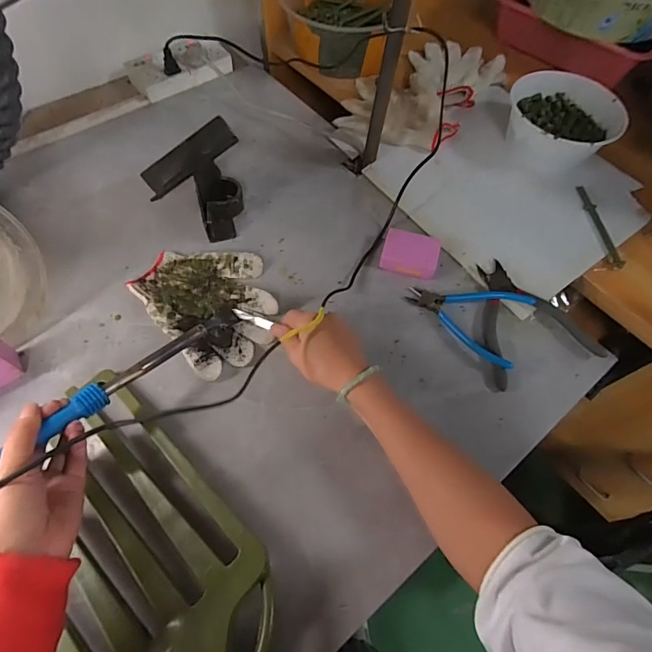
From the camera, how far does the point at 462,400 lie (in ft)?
1.564

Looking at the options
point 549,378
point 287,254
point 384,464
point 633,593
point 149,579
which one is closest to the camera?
point 633,593

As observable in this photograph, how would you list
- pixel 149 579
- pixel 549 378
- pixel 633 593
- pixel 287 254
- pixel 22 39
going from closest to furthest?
1. pixel 633 593
2. pixel 149 579
3. pixel 549 378
4. pixel 287 254
5. pixel 22 39

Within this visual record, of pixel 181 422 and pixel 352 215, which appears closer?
pixel 181 422

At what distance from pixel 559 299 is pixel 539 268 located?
0.049 m

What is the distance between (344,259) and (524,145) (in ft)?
1.108

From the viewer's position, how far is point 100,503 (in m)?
0.399

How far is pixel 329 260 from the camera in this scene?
0.567 m

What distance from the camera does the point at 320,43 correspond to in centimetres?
69.3

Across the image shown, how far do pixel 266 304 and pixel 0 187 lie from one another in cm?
45.1

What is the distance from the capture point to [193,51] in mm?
729

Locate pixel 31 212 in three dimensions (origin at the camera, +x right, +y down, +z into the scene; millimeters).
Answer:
(-430, -166, 594)

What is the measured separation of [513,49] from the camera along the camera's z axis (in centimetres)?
80.1

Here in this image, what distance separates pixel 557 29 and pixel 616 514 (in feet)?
3.082

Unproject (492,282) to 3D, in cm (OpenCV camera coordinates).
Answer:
(22.2, -5.8, 53.9)

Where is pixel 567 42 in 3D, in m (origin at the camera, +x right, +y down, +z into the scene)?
(0.451, -0.529, 0.737)

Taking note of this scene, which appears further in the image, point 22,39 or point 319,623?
point 22,39

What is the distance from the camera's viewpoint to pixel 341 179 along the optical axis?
0.641m

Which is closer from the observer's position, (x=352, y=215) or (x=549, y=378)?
(x=549, y=378)

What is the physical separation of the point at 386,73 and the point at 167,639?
0.638 metres

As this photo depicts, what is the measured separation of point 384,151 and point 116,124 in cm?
45.8

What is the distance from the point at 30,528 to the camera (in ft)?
0.996

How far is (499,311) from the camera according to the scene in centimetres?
52.0
